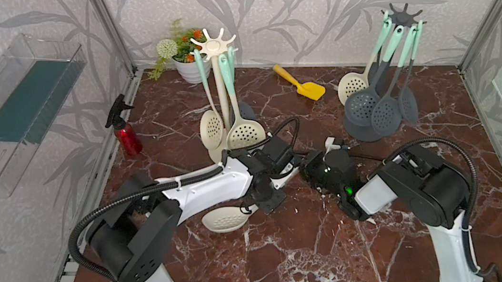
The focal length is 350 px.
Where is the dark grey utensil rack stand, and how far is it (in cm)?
(405, 18), 77.2 cm
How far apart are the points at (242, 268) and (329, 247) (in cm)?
21.3
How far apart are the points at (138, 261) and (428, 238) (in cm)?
69.9
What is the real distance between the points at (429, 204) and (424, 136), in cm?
55.8
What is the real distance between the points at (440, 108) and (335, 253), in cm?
57.7
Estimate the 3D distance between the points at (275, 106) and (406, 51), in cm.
47.7
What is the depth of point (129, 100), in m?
1.163
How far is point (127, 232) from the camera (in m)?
0.475
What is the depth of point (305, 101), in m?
1.132
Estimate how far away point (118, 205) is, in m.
0.441
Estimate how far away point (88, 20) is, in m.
1.025
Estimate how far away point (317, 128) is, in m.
1.070
